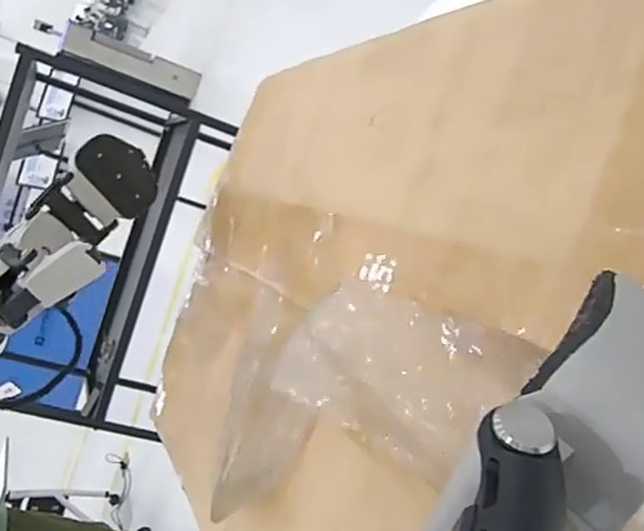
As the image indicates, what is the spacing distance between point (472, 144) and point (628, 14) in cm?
5.1

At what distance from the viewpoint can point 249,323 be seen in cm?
28.0

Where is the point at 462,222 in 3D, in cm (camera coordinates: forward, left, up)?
(17.2, -3.7, 1.1)

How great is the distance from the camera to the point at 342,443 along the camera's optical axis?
0.192 meters

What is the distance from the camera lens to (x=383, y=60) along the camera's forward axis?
0.239 meters

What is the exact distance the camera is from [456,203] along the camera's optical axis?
177 mm

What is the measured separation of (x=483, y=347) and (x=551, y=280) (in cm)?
2.3

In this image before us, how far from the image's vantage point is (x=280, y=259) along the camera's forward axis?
0.269 m

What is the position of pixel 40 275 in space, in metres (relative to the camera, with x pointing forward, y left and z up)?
(0.293, 0.145, -0.007)

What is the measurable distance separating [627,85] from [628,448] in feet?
0.309

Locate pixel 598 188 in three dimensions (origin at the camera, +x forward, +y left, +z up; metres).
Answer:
(0.143, -0.062, 0.017)

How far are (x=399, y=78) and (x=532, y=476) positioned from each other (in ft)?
0.574

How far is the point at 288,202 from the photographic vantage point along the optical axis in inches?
10.99

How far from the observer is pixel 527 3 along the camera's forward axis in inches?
7.04

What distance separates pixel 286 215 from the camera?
0.275 metres

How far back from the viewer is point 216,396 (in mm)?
300

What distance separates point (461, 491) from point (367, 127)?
0.172 m
